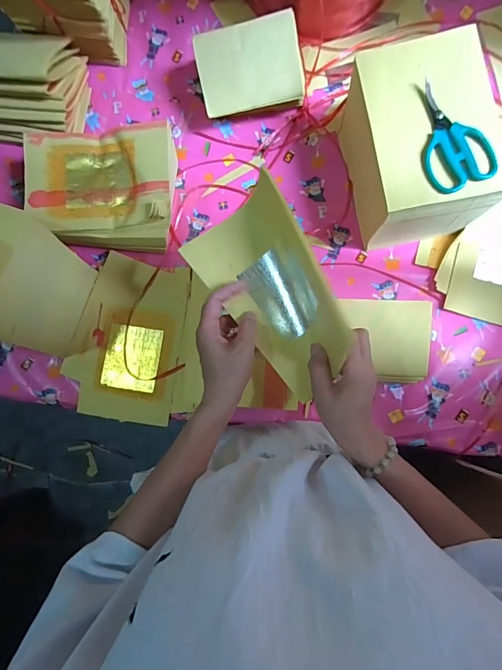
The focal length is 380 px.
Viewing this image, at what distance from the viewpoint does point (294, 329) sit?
44.4 centimetres

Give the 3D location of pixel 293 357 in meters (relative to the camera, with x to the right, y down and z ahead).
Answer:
(0.050, 0.026, 0.445)

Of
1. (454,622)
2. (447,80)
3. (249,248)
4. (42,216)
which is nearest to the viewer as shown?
(454,622)

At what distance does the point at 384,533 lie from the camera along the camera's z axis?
26.0 centimetres

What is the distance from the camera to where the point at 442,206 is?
0.510 m

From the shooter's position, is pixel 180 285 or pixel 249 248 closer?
pixel 249 248

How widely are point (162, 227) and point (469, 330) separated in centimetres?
52.4

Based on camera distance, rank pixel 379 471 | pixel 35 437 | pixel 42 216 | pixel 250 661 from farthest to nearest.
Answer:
pixel 35 437 → pixel 42 216 → pixel 379 471 → pixel 250 661

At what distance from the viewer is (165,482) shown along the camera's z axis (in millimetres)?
370

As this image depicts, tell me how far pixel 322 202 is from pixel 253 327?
1.178 feet

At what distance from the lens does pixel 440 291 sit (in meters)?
0.628

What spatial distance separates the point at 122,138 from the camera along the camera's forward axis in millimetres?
585

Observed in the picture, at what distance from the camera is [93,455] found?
54.75 inches

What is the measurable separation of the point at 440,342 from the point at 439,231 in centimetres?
18.2

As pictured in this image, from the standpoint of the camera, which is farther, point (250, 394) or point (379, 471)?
point (250, 394)

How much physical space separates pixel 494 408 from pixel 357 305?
11.30 inches

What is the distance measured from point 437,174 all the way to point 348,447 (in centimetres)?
36.8

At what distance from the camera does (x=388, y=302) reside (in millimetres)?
563

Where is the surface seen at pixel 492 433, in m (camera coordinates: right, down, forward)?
(0.388, 0.158, 0.610)

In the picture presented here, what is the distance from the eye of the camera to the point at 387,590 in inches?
8.36

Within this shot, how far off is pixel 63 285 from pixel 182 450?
0.356 m

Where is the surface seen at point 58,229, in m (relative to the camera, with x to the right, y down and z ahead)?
(-0.298, -0.163, 0.586)

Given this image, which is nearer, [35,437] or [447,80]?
[447,80]
